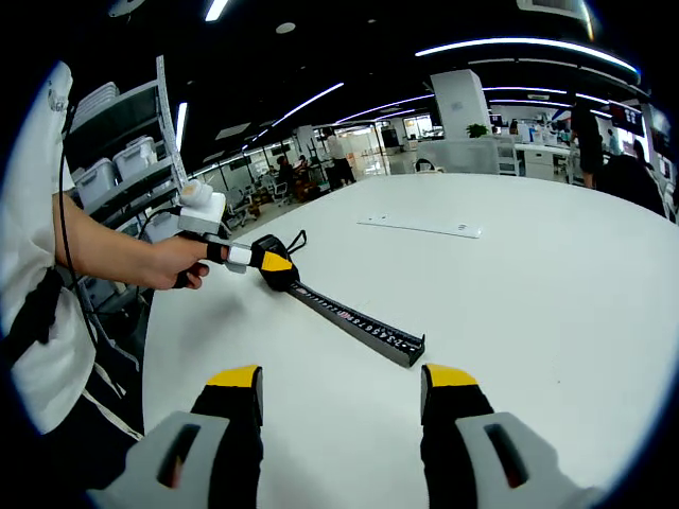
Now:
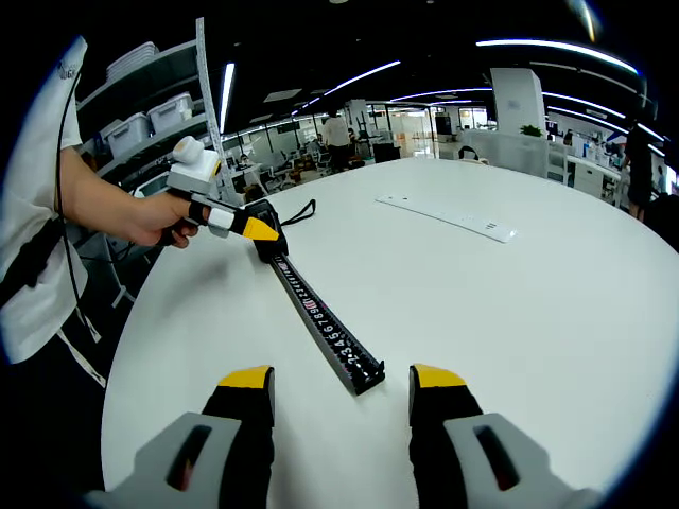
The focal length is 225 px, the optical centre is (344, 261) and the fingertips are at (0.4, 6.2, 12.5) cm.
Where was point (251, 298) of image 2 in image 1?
[282, 325]
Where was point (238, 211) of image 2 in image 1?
[252, 248]
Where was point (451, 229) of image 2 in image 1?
[429, 237]
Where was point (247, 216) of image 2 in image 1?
[263, 251]
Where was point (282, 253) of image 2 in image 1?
[296, 281]
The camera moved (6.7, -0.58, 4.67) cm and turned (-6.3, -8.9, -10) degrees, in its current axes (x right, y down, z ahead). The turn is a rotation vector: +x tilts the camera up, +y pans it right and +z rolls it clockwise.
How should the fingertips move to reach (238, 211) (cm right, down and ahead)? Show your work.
Match in image 1: (252, 248)
Lens distortion: too large to triangulate
Depth by eye: about 27.5 cm
Right of the camera: about -14.3 cm
Down from the camera: about -6.8 cm
From the fingertips = (right, down, depth) - fingertips = (-14.3, -6.8, 27.5) - (0.4, 6.2, 12.5) = (-14.7, -13.0, 15.0) cm
Between the fingers? no
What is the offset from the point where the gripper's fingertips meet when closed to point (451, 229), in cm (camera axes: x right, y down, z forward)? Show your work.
Match in image 1: (429, 237)
Lens distortion: small
Without the rotation = (429, 237) rotated by (6.3, 8.9, 10) degrees = (479, 229)
Shift in x = 479 - 451 = 28 px
Pixels from centre = 479 - 344 = 135 px
Depth = (focal length * move right - pixels from centre * move ahead) / shift = (225 * 6.7 - 135 * 4.67) / 28 = (1507.5 - 630.45) / 28 = 877.05 / 28 = 31.3 cm
Right of the camera: about 16.3 cm
Down from the camera: about -4.9 cm
From the fingertips = (right, down, depth) - fingertips = (16.3, -4.9, 31.3) - (0.4, 6.2, 12.5) = (15.9, -11.1, 18.8) cm
Between the fingers? no
